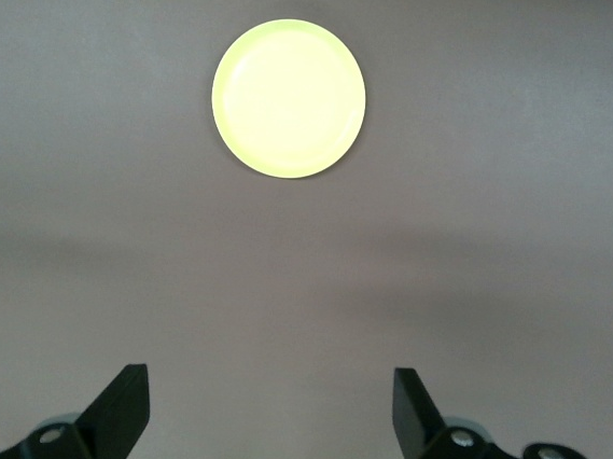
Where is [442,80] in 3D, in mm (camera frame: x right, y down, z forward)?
(169, -186, 517)

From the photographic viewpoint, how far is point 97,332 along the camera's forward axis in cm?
58.4

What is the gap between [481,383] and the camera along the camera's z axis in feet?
1.993

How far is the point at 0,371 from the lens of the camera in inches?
23.44

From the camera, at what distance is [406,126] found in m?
0.529

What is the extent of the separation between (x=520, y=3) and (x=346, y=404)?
1.900 ft

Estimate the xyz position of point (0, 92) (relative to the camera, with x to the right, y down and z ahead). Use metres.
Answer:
(-0.383, -0.172, 0.512)

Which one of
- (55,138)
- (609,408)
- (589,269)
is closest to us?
(55,138)

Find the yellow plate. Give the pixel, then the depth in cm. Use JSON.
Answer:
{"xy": [288, 98], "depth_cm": 51.2}

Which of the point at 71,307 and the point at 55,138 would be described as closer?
the point at 55,138

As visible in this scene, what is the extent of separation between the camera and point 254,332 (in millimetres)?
587

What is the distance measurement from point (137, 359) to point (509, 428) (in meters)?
0.557

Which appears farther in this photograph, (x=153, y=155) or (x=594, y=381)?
(x=594, y=381)

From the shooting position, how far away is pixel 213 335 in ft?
1.928

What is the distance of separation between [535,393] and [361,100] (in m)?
0.493

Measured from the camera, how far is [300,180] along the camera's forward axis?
0.543 metres

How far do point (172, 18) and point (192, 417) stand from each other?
548 millimetres

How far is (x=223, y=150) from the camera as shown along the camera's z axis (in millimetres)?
533
